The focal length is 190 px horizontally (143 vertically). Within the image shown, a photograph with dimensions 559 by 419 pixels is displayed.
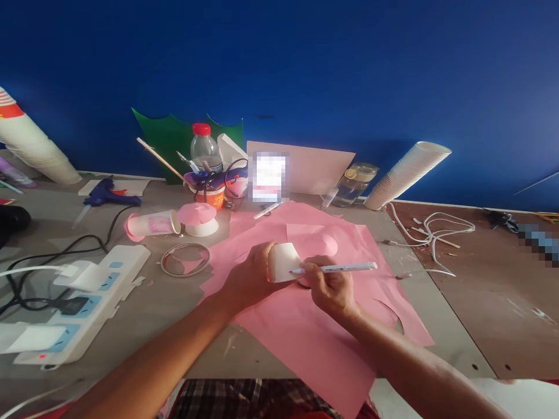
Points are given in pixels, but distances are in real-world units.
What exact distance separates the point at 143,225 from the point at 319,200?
445mm

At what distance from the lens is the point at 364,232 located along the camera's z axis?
46.7cm

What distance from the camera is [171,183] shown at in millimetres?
521

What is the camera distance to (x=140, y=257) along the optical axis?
0.321 m

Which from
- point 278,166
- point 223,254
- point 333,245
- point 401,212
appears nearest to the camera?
point 223,254

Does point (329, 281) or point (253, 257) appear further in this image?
point (253, 257)

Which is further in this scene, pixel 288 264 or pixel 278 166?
pixel 278 166

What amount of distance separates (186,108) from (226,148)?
120 mm

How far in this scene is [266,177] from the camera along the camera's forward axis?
469 millimetres

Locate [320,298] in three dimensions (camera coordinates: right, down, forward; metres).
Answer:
(0.052, 0.152, 0.239)

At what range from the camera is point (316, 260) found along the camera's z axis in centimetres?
25.9

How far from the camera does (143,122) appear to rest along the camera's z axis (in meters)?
0.378

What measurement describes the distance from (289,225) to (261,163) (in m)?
0.216

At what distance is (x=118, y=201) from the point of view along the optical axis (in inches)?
17.01

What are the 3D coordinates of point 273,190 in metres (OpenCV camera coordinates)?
(-0.016, -0.066, 0.480)

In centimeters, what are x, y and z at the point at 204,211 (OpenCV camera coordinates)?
(-14.6, 0.5, 35.9)

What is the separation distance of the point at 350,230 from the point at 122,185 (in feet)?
2.005

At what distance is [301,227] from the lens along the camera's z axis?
44.8cm

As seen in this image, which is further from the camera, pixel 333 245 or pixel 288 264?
pixel 333 245

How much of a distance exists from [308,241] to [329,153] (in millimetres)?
329

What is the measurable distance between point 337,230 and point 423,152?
0.281m

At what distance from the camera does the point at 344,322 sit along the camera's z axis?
0.808 feet

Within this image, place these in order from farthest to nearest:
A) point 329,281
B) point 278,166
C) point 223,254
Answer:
point 278,166
point 223,254
point 329,281
